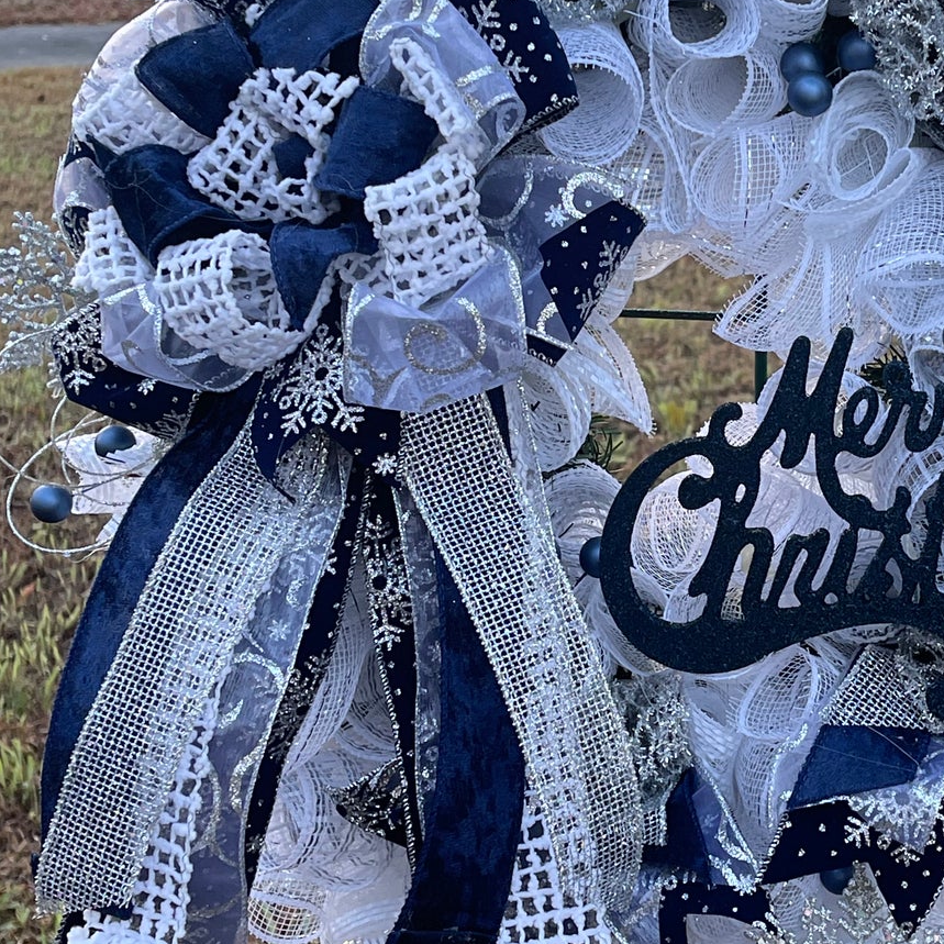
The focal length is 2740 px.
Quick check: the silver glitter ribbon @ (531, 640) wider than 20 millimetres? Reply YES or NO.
YES
